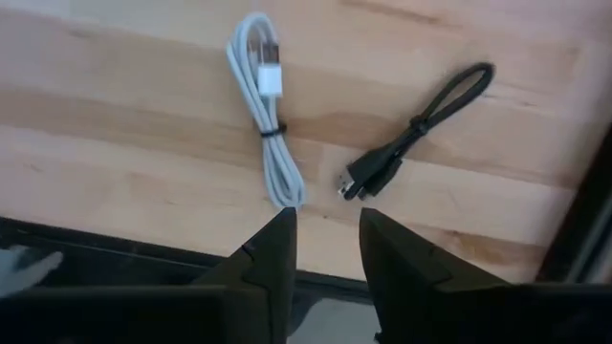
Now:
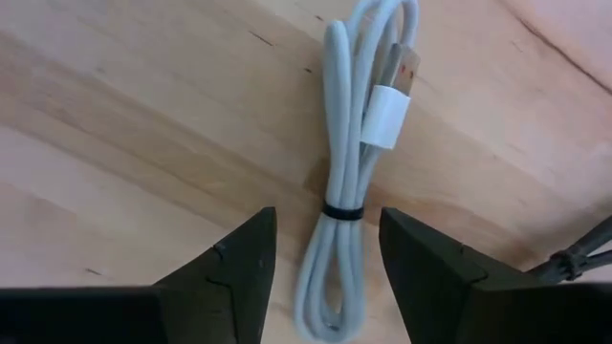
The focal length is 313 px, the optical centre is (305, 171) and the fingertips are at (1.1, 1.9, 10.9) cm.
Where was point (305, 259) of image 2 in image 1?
[264, 166]
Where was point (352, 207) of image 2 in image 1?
[271, 129]
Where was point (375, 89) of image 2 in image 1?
[257, 69]
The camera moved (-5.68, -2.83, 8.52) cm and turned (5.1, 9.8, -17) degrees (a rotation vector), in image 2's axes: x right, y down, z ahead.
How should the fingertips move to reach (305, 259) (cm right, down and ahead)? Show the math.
Same point in image 1: (264, 166)
Lens distortion: small
Corrected for the turn = (264, 166) rotated by (-5.1, -9.8, 17) degrees = (208, 174)
Shift in x = 208 − 305 = -97 px
Pixels from centre = 208 − 305 = -97 px
Depth = (focal length × move right − pixels from centre × move ahead) ÷ shift = (313 × (-5.68) − (-97) × 8.52) ÷ (-97) = (-1777.84 − (-826.44)) ÷ (-97) = -951.4 ÷ (-97) = 9.8 cm
Right of the camera = (x − centre x) × depth ÷ focal length = (305 − 305) × 9.8 ÷ 313 = 0.0 cm
Down from the camera = (y − centre y) × depth ÷ focal length = (259 − 171) × 9.8 ÷ 313 = 2.8 cm
From the fingertips = (right, down, depth) − fingertips = (0.0, 2.8, 9.8) − (1.1, 1.9, 10.9) = (-1.1, 0.9, -1.1) cm
If I closed now, would that point be between the fingertips? yes
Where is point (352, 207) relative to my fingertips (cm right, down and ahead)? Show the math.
Same point in image 1: (271, 129)
Lens distortion: small
Corrected for the turn = (271, 129) rotated by (-5.1, -9.8, 17) degrees = (227, 140)
Shift in x = 227 − 352 = -125 px
Pixels from centre = 227 − 305 = -78 px
Depth = (focal length × move right − pixels from centre × move ahead) ÷ shift = (313 × (-5.68) − (-78) × 8.52) ÷ (-125) = (-1777.84 − (-664.56)) ÷ (-125) = -1113.28 ÷ (-125) = 8.9 cm
Right of the camera = (x − centre x) × depth ÷ focal length = (352 − 305) × 8.9 ÷ 313 = 1.3 cm
Down from the camera = (y − centre y) × depth ÷ focal length = (207 − 171) × 8.9 ÷ 313 = 1.0 cm
From the fingertips = (right, down, depth) − fingertips = (1.3, 1.0, 8.9) − (1.1, 1.9, 10.9) = (0.2, -0.9, -2.0) cm
If I closed now, would that point be between the fingertips? maybe
